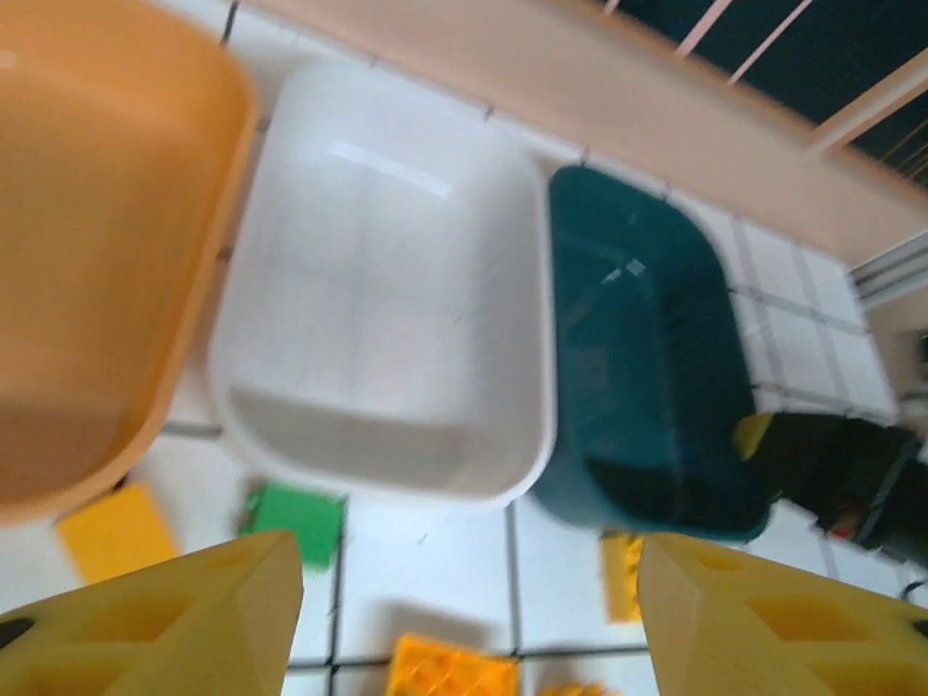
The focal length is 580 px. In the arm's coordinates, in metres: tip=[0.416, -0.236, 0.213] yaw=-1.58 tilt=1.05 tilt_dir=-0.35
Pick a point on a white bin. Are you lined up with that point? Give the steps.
White bin: at (382, 354)
Spot straight below the gripper: (236, 620)
Error right in the picture ≈ 0.055 m
Error up in the picture ≈ 0.142 m
Picture right, in the arm's axes = (cos(yaw), sin(yaw)) = (cos(-1.58), sin(-1.58)) = (-0.009, -1.000)
Picture up, in the arm's axes = (-sin(yaw), cos(yaw)) = (1.000, -0.009)
Move = error right · picture right + error up · picture up = 0.055 · (-0.009, -1.000) + 0.142 · (1.000, -0.009) = (0.142, -0.056) m
Goal = tip + move = (0.416, -0.236) + (0.142, -0.056) = (0.558, -0.292) m
Distance to move = √(0.142² + (-0.056)²) = 0.153 m
Lined up (within 0.02 m)? 0.153 ≥ 0.02, so no
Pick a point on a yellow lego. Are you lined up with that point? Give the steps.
Yellow lego: at (427, 667)
Spot straight below the gripper: (236, 620)
Error right in the picture ≈ 0.081 m
Error up in the picture ≈ -0.018 m
Picture right, in the arm's axes = (cos(yaw), sin(yaw)) = (cos(-1.58), sin(-1.58)) = (-0.009, -1.000)
Picture up, in the arm's axes = (-sin(yaw), cos(yaw)) = (1.000, -0.009)
Move = error right · picture right + error up · picture up = 0.081 · (-0.009, -1.000) + (-0.018) · (1.000, -0.009) = (-0.019, -0.081) m
Goal = tip + move = (0.416, -0.236) + (-0.019, -0.081) = (0.397, -0.317) m
Distance to move = √((-0.019)² + (-0.081)²) = 0.083 m
Lined up (within 0.02 m)? 0.083 ≥ 0.02, so no
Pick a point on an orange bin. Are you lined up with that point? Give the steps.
Orange bin: at (131, 115)
Spot straight below the gripper: (236, 620)
Error right in the picture ≈ -0.102 m
Error up in the picture ≈ 0.243 m
Picture right, in the arm's axes = (cos(yaw), sin(yaw)) = (cos(-1.58), sin(-1.58)) = (-0.009, -1.000)
Picture up, in the arm's axes = (-sin(yaw), cos(yaw)) = (1.000, -0.009)
Move = error right · picture right + error up · picture up = -0.102 · (-0.009, -1.000) + 0.243 · (1.000, -0.009) = (0.244, 0.100) m
Goal = tip + move = (0.416, -0.236) + (0.244, 0.100) = (0.660, -0.136) m
Distance to move = √(0.244² + 0.100²) = 0.264 m
Lined up (within 0.02 m)? 0.264 ≥ 0.02, so no
